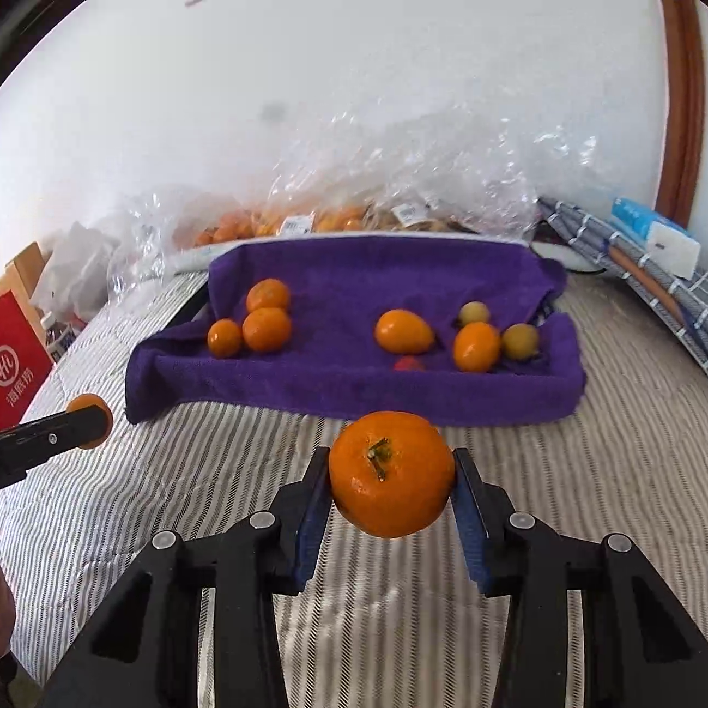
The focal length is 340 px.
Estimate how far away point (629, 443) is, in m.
0.186
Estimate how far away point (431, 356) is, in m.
0.246
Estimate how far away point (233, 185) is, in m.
0.456
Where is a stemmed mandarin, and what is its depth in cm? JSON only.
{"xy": [392, 474], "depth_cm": 9.0}
